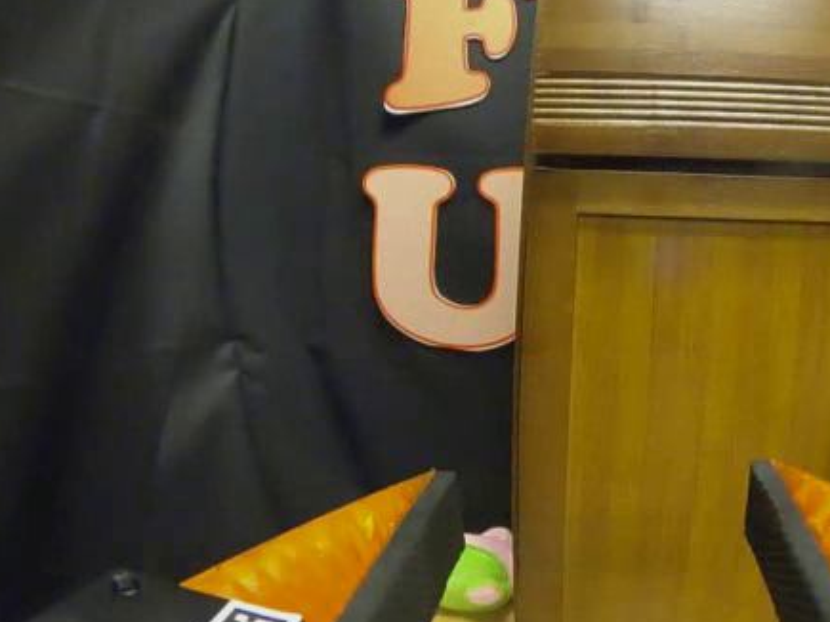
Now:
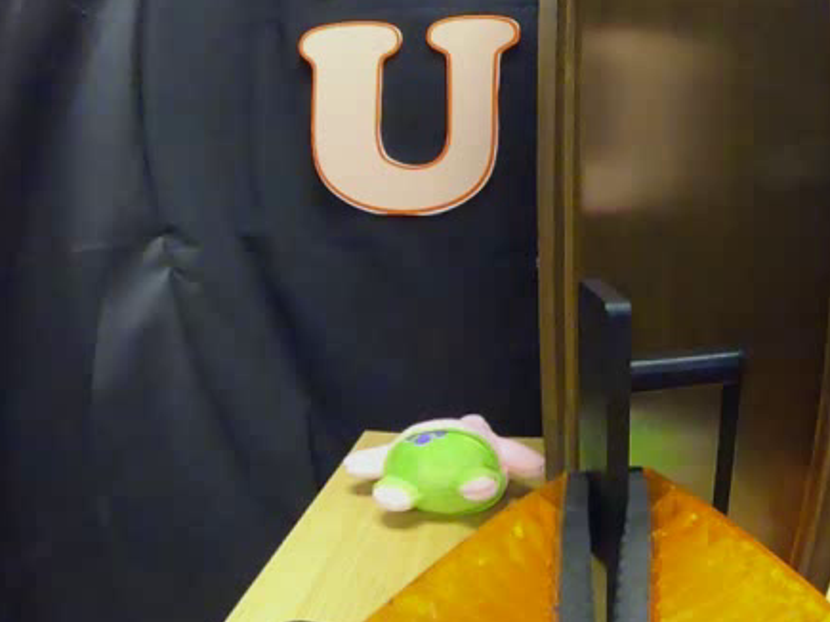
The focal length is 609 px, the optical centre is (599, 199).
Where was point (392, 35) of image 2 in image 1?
[446, 180]
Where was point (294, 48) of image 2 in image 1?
[359, 184]
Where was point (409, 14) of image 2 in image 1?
[462, 160]
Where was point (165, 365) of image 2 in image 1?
[226, 451]
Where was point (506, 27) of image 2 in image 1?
hidden
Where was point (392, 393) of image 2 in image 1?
hidden
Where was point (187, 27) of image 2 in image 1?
[261, 153]
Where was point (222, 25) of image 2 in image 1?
[294, 153]
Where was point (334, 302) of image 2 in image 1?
[389, 414]
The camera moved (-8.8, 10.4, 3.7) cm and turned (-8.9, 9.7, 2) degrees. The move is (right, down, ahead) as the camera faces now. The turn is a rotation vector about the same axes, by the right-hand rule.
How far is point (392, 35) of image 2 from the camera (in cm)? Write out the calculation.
Same point in image 1: (446, 180)
Lens distortion: too large to triangulate
Depth ≈ 83.7 cm
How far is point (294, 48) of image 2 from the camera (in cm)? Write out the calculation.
Same point in image 1: (359, 184)
Lens distortion: too large to triangulate
Depth ≈ 83.8 cm
